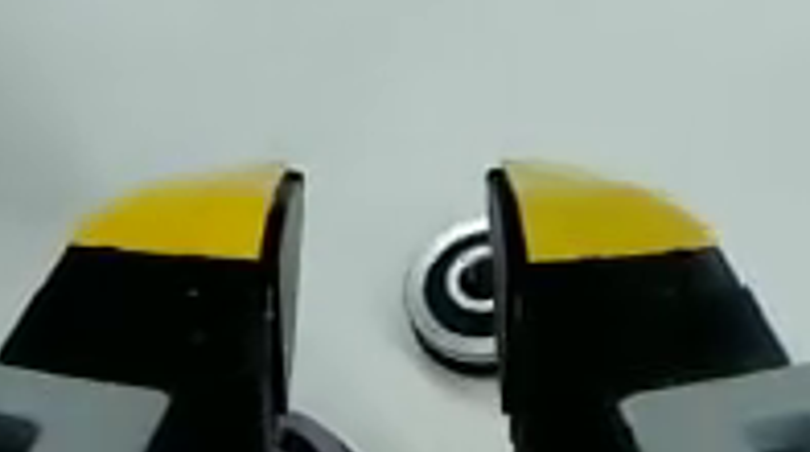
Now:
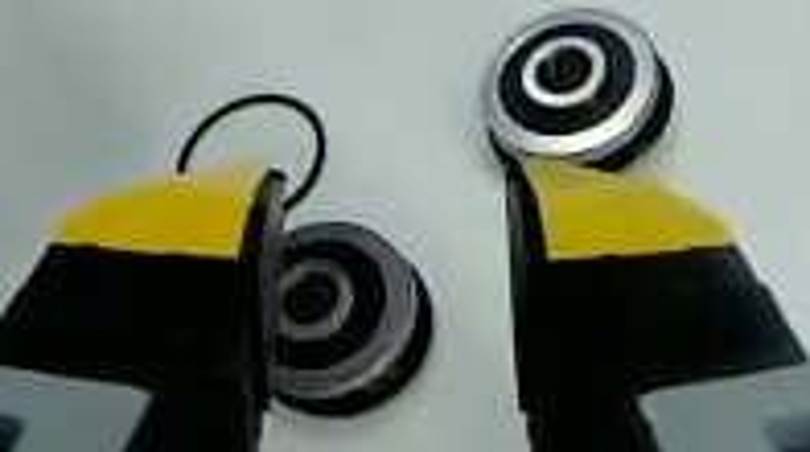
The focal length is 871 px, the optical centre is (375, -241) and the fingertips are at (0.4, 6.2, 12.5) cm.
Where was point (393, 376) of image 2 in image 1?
out of view
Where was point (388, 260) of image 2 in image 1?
[327, 446]
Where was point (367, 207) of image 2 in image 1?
[309, 388]
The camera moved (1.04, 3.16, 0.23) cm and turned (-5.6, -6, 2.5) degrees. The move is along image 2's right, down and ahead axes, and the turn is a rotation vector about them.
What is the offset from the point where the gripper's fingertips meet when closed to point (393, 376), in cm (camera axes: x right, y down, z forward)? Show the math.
In image 1: out of view, so can't triangulate
Depth by eye ≈ 14.4 cm
Right of the camera ≈ 0.4 cm
Down from the camera ≈ 12.5 cm
From the fingertips = (right, down, depth) - fingertips = (0.4, 12.5, 14.4) - (0.4, 6.2, 12.5) = (0.0, 6.3, 1.9) cm
Would the fingertips close on that exact spot? no
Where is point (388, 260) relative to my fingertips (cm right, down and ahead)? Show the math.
In image 1: (327, 446)
Lens distortion: too large to triangulate
Depth by eye ≈ 15.7 cm
Right of the camera ≈ 0.3 cm
Down from the camera ≈ 10.3 cm
From the fingertips = (right, down, depth) - fingertips = (0.3, 10.3, 15.7) - (0.4, 6.2, 12.5) = (-0.1, 4.1, 3.2) cm
Would the fingertips close on that exact spot? no
